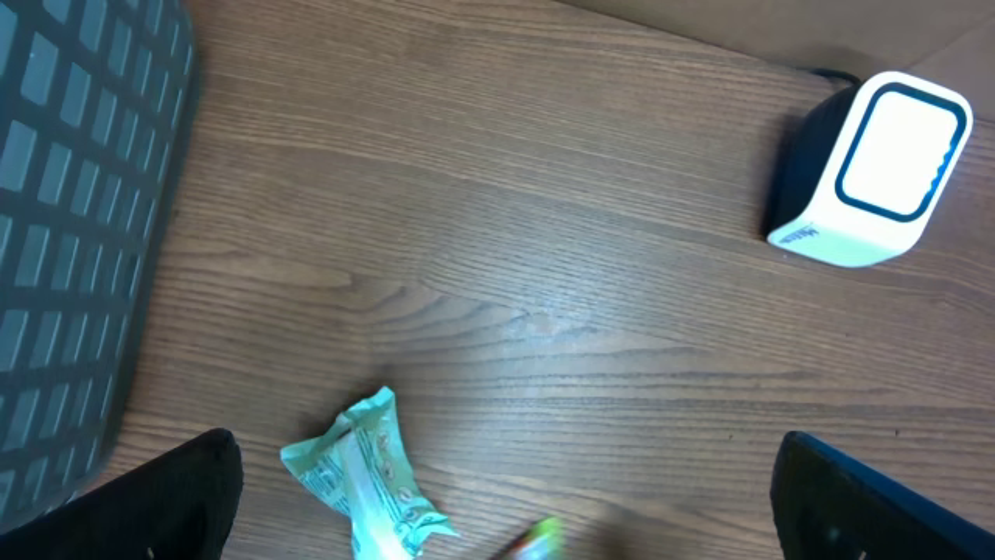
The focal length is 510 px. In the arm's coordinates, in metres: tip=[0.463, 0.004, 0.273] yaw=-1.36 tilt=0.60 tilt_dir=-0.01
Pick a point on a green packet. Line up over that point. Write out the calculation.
Green packet: at (350, 465)
Spot straight below the gripper: (441, 375)
Gap right in the picture ≈ -0.056 m
Gap up in the picture ≈ -0.053 m
Picture right, in the arm's axes = (cos(yaw), sin(yaw)) = (cos(-1.36), sin(-1.36)) = (0.209, -0.978)
Picture up, in the arm's axes = (-sin(yaw), cos(yaw)) = (0.978, 0.209)
Move = gap right × picture right + gap up × picture up = -0.056 × (0.209, -0.978) + (-0.053) × (0.978, 0.209) = (-0.064, 0.044) m
New position = tip + move = (0.463, 0.004) + (-0.064, 0.044) = (0.399, 0.048) m
Length of the move = √((-0.064)² + 0.044²) = 0.078 m
Lined up already (within 0.02 m)? 0.078 ≥ 0.02, so no
